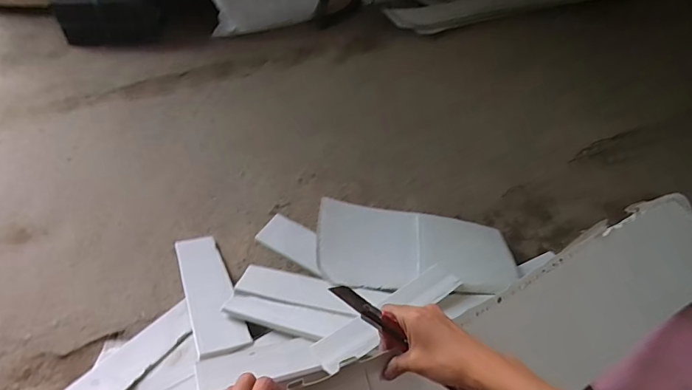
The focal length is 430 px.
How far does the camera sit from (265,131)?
1.16 metres

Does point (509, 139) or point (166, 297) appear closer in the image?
point (166, 297)

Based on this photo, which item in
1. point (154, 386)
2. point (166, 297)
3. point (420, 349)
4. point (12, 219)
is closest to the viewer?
point (420, 349)

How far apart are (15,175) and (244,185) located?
0.51 m

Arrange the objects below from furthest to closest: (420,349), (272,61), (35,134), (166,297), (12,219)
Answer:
(272,61) → (35,134) → (12,219) → (166,297) → (420,349)

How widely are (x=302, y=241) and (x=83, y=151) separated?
618 mm

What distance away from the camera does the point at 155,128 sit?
1.14 m

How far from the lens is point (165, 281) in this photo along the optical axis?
77.4 centimetres

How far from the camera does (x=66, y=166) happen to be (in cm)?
99.0

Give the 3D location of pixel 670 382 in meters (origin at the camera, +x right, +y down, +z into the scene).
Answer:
(0.506, 0.293, 0.665)

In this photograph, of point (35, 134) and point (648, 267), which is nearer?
point (648, 267)

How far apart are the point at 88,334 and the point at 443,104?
985 millimetres

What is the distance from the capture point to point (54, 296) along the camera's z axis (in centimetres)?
73.1

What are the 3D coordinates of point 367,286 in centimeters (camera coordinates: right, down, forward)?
(3.6, 15.9, 73.5)

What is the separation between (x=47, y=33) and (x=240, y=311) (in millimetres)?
1451

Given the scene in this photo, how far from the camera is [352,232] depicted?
827mm

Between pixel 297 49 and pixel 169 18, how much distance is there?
1.606 feet

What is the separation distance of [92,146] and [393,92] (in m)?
0.83

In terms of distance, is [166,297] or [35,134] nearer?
[166,297]

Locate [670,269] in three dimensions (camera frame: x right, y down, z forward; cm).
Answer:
(59.2, 13.6, 77.5)

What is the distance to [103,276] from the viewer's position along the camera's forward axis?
77.1 centimetres

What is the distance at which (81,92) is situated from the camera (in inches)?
49.60

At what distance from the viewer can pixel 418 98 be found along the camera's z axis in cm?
124.7
